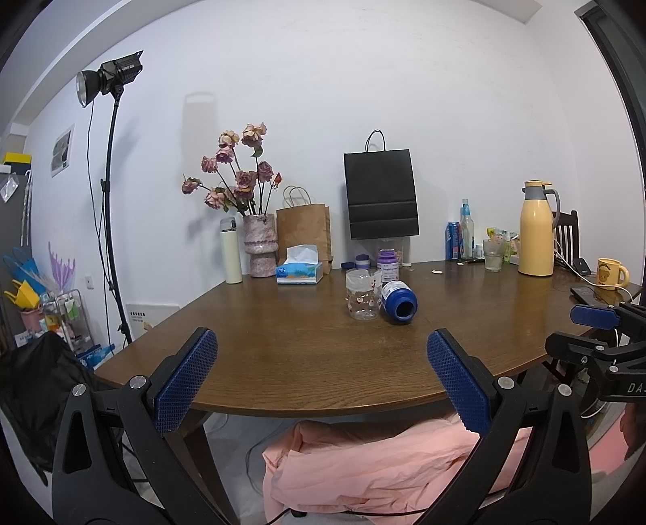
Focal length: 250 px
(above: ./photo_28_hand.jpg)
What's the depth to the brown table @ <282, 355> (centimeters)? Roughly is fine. ~36 centimetres.
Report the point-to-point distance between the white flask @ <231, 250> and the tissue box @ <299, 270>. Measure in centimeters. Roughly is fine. ~27 centimetres.
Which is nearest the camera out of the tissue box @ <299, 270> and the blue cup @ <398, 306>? The blue cup.
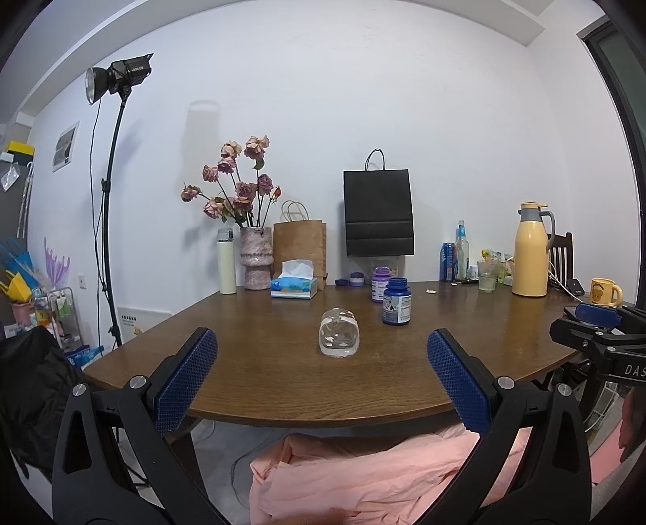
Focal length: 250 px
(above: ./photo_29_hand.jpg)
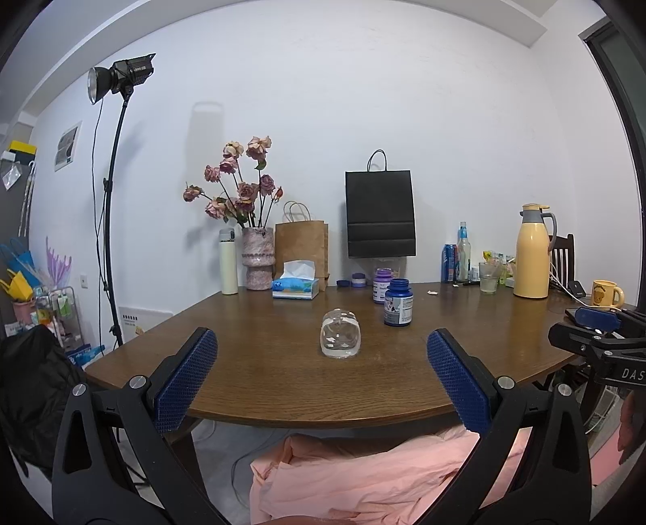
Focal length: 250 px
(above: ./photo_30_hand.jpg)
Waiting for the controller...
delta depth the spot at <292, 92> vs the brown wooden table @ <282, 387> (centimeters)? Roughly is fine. ~68 centimetres.
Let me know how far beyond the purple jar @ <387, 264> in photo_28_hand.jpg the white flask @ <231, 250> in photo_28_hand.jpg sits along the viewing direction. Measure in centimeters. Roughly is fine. ~15 centimetres.
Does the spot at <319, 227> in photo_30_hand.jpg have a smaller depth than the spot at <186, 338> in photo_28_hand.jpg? No.
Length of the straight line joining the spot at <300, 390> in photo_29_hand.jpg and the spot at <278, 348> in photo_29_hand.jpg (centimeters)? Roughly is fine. ~14 centimetres.
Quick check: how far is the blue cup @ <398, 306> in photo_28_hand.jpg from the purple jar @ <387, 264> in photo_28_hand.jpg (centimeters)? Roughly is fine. ~27 centimetres.
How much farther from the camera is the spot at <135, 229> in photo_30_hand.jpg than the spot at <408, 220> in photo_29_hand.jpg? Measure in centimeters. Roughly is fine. 15 centimetres.
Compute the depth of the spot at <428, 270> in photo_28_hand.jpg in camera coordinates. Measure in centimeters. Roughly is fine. ~84 centimetres.
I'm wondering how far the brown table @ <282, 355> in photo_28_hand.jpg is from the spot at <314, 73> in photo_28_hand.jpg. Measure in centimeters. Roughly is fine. ~112 centimetres.
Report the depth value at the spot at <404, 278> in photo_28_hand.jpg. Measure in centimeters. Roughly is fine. ~77 centimetres.
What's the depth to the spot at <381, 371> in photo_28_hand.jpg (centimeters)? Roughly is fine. ~29 centimetres.
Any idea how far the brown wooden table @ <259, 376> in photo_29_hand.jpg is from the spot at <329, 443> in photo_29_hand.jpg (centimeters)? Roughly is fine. ~16 centimetres.
